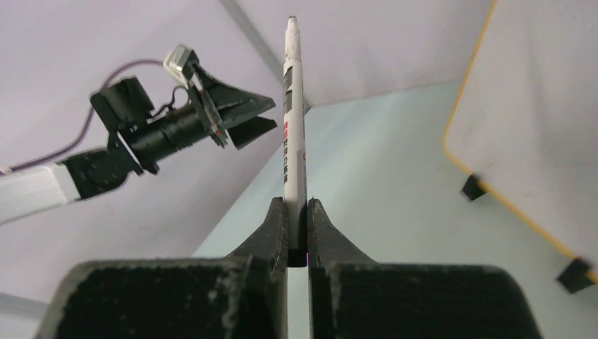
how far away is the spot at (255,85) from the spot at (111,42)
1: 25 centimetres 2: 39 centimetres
2: 39 centimetres
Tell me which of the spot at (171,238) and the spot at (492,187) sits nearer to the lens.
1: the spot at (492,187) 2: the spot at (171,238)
1: the spot at (492,187)
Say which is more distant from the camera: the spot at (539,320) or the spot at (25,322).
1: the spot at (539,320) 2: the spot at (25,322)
2: the spot at (25,322)
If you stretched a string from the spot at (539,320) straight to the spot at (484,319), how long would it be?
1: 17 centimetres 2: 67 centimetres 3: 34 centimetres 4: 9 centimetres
3: 34 centimetres
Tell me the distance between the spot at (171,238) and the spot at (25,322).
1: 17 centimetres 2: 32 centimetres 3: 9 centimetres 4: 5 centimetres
2: 32 centimetres
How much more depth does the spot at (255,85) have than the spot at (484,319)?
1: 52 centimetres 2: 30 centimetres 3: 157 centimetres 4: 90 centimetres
4: 90 centimetres
